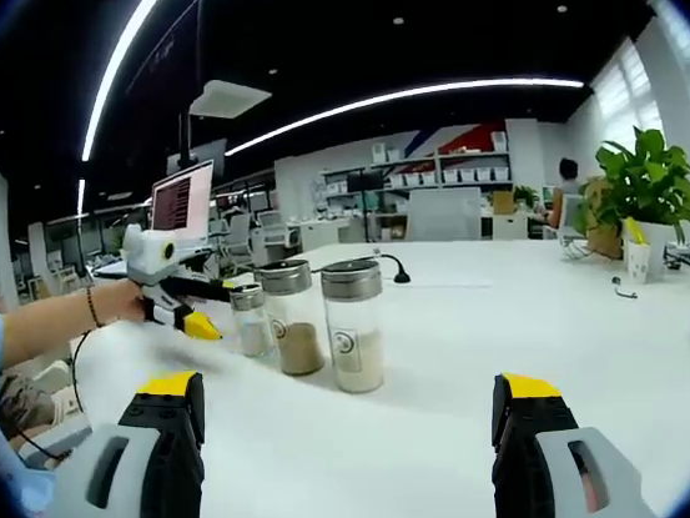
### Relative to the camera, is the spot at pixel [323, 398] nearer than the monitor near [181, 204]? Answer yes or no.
yes

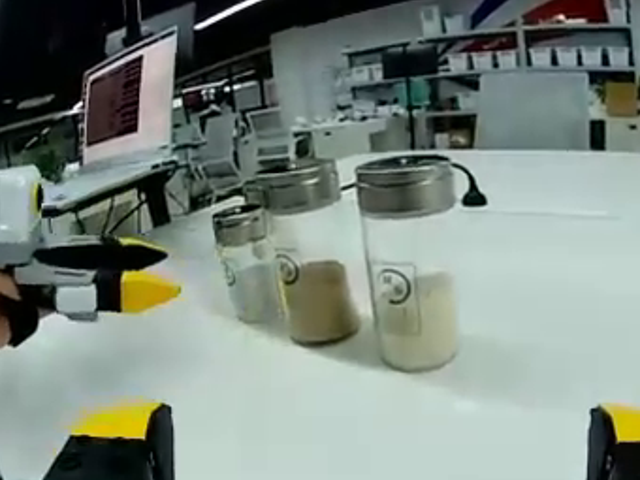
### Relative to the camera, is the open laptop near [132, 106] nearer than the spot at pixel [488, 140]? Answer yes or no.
yes

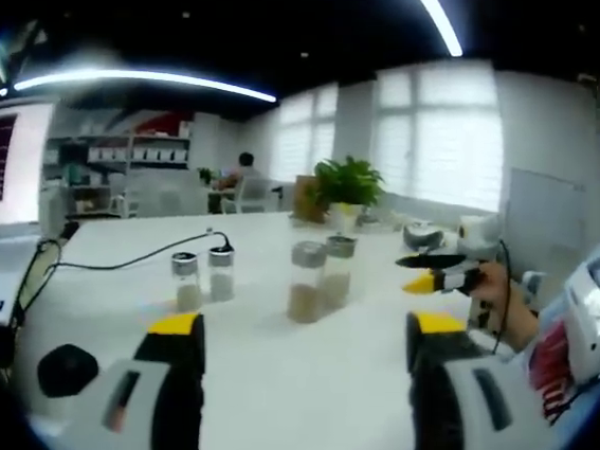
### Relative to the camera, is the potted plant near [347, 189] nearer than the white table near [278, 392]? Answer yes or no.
no

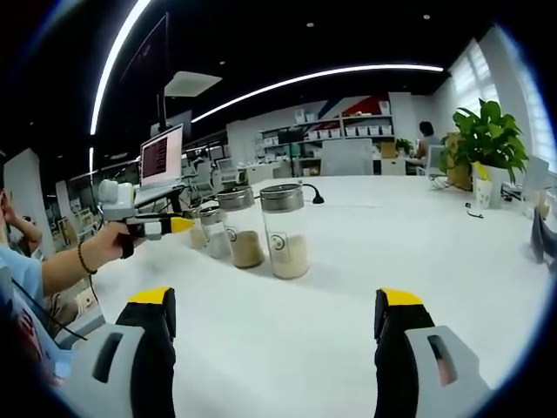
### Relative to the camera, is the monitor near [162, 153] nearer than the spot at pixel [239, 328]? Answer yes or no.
no

